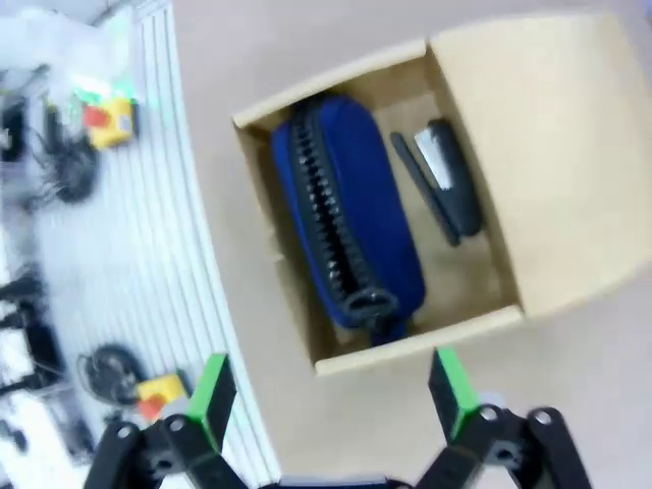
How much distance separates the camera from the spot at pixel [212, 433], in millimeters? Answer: About 100 millimeters
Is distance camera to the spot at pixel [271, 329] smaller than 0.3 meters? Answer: No
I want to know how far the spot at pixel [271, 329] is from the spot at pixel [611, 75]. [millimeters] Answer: About 437 millimeters
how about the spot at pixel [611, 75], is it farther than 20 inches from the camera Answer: No
